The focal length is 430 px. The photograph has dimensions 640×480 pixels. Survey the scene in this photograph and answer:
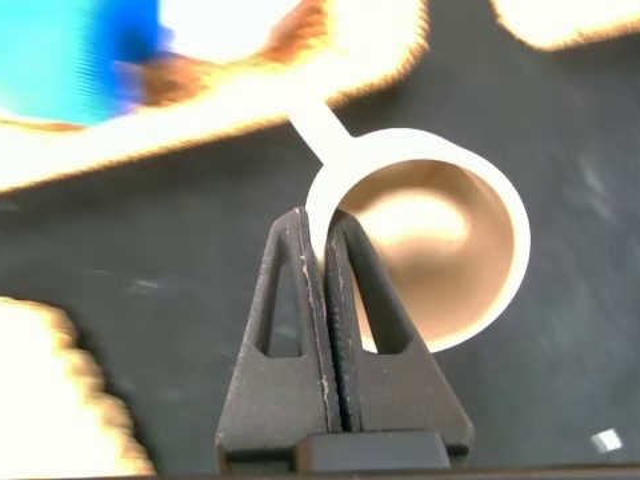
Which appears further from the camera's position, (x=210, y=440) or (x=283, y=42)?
(x=210, y=440)

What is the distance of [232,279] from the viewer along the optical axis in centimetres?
22.9

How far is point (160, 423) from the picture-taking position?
0.228 meters

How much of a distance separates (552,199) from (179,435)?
0.258m

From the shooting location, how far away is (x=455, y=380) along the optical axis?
0.273 metres

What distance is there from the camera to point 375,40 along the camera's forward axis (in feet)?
0.575

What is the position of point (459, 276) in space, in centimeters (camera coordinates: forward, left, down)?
(13.2, -4.1, 1.1)

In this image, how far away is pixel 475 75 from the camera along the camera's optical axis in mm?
250

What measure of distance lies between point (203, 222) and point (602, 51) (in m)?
0.253

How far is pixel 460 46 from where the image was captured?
0.804 feet

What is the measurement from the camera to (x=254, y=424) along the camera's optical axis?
0.217 ft

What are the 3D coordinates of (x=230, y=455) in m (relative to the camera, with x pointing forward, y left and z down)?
(0.064, 0.014, 0.033)

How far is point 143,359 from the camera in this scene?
0.222 meters

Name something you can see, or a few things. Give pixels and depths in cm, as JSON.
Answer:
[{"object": "small cream cup", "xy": [444, 267], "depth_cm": 13.6}]

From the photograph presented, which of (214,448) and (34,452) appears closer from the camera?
(34,452)

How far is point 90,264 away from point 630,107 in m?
0.326

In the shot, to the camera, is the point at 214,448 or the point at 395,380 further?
the point at 214,448

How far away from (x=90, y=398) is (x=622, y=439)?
0.343 metres
